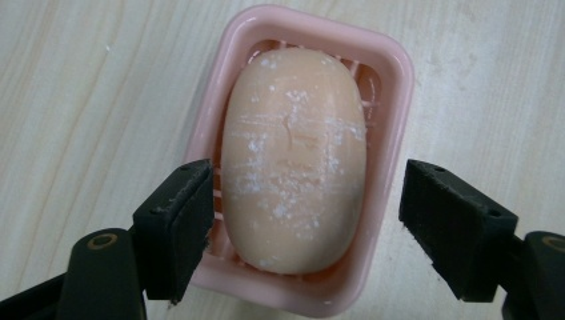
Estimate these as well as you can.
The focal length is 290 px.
The length of the pink soap dish at x=267, y=28 is about 12 cm.
Measured across, the pink soap dish at x=267, y=28 comes to 9 cm.
The distance from the camera to the pink soap dish at x=267, y=28 is 13 cm.
